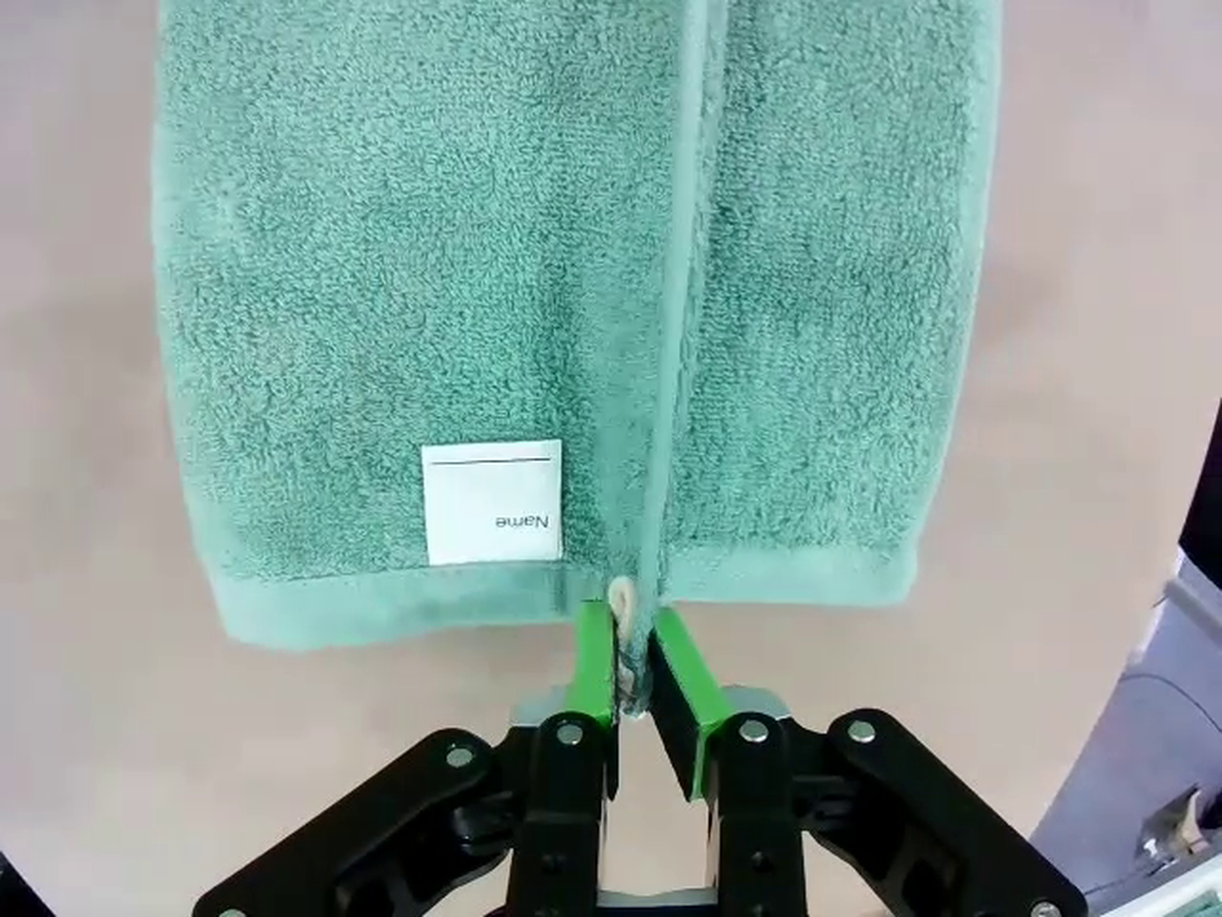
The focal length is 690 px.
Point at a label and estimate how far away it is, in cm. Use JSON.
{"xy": [493, 501], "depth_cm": 16.1}
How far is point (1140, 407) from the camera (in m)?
0.17
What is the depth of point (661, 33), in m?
0.12
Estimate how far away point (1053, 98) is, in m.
0.14
